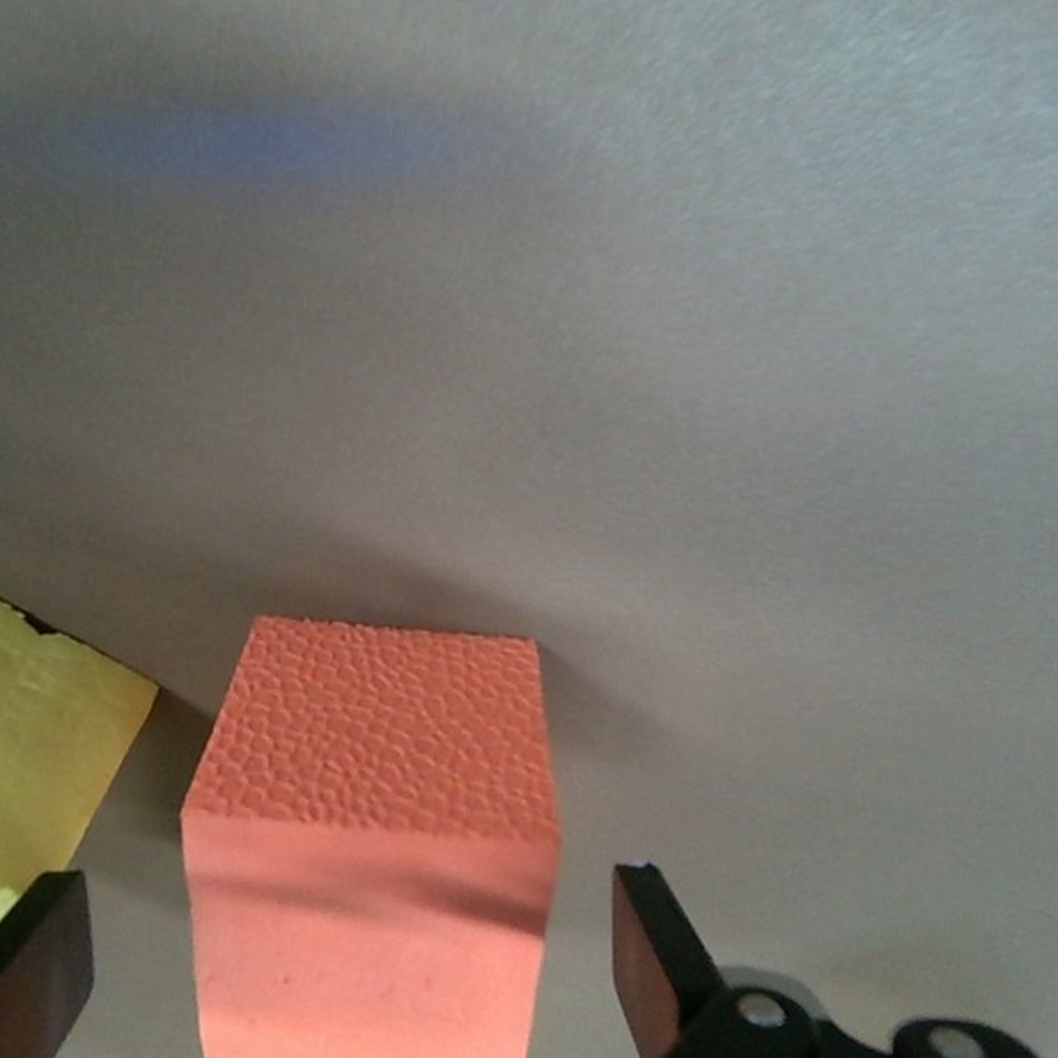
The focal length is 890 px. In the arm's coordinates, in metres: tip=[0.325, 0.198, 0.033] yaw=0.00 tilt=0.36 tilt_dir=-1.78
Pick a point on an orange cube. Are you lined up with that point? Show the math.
Orange cube: at (372, 845)
Going straight down, the gripper lands at: (352, 877)
Error right in the image ≈ 0.007 m
Error up in the image ≈ 0.027 m
Image right, in the arm's axes = (cos(yaw), sin(yaw)) = (cos(0.00), sin(0.00)) = (1.000, 0.000)
Image up, in the arm's axes = (-sin(yaw), cos(yaw)) = (0.000, 1.000)
Move = error right · image right + error up · image up = 0.007 · (1.000, 0.000) + 0.027 · (0.000, 1.000) = (0.007, 0.027) m
New position = tip + move = (0.325, 0.198) + (0.007, 0.027) = (0.332, 0.225) m
Distance to move = √(0.007² + 0.027²) = 0.028 m
Lined up (within 0.02 m)? 0.028 ≥ 0.02, so no
